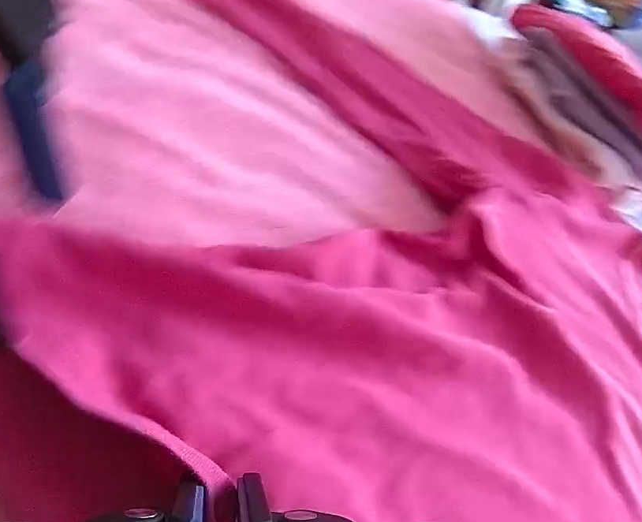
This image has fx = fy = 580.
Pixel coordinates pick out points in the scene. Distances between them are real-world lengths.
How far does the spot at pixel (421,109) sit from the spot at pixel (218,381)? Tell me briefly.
I'd say 0.287 m.
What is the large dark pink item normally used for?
Wearing as clothing
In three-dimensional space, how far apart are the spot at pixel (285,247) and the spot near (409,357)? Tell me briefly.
Around 0.074 m.
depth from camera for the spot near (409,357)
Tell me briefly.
Estimated at 0.262 m.
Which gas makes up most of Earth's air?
Nitrogen
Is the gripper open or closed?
Nearly closed, on some fabric
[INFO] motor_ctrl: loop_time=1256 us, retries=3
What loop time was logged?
1256 us
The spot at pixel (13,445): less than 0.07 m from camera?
no
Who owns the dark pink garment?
Can't tell from the photo
